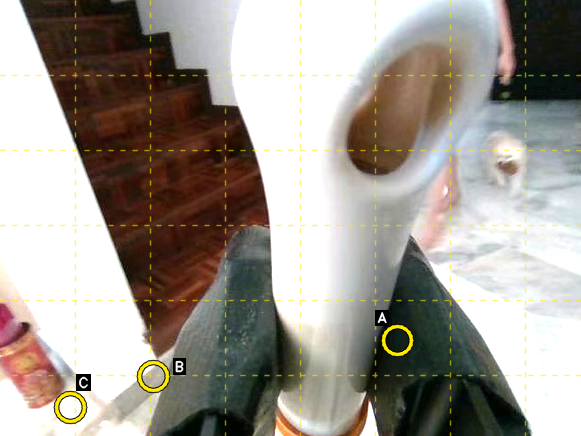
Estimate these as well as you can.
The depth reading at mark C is 41.0 inches.
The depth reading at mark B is 40.5 inches.
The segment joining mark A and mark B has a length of 44.0 inches.
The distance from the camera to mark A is 2.5 inches.
